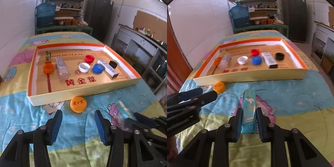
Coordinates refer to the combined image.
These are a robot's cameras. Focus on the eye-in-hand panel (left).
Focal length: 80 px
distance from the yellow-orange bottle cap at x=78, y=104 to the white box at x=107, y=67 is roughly 155 mm
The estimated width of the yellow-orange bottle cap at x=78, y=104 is 30 mm.
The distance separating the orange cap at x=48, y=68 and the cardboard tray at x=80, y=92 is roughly 112 mm.
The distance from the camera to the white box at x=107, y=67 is 230 mm.
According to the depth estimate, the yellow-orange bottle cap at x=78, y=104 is 143 mm from the camera.
